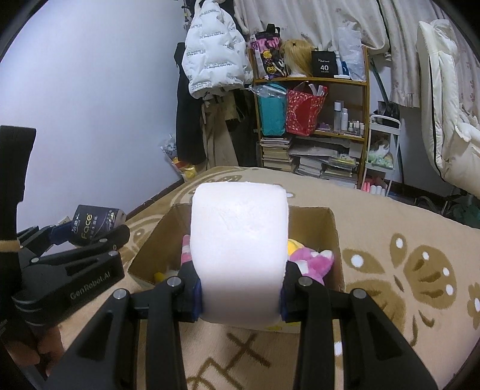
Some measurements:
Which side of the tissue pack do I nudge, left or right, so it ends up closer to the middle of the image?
Left

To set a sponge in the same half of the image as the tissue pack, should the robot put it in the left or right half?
Left

